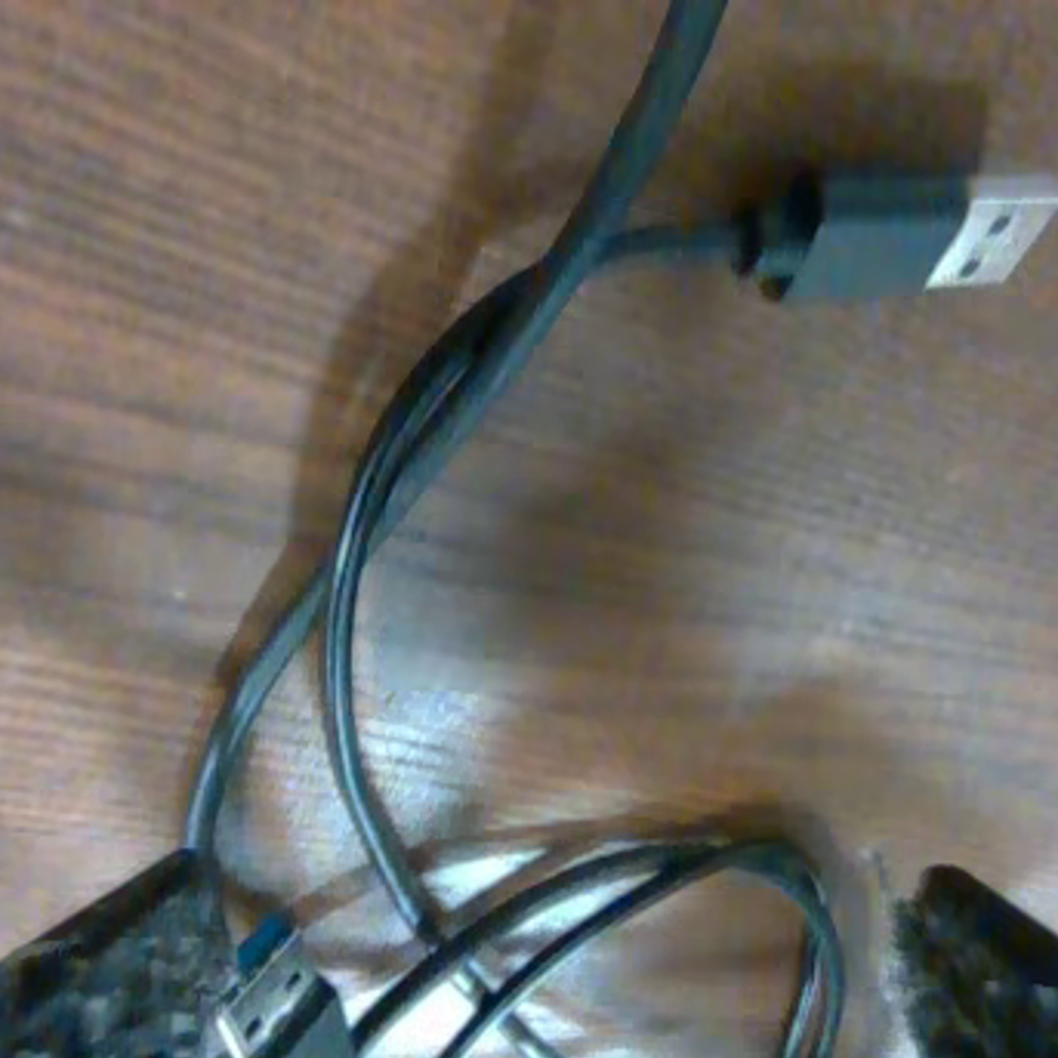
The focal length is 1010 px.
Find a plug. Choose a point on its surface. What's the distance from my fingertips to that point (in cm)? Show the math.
Where the fingertips would meet: at (574, 912), depth ≈ 9.5 cm
Plug: at (874, 232), depth ≈ 10.1 cm
Ahead = object depth - fingertip depth = 10.1 - 9.5 = 0.6 cm
Right of the fingertips ≈ 3.0 cm
Down from the fingertips ≈ -6.7 cm
Straight-line distance = √(ahead² + right² + down²) = √(0.6² + 3.0² + (-6.7)²) = 7.4 cm
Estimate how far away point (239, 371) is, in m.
0.10
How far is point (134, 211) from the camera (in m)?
0.09
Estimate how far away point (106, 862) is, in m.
0.12
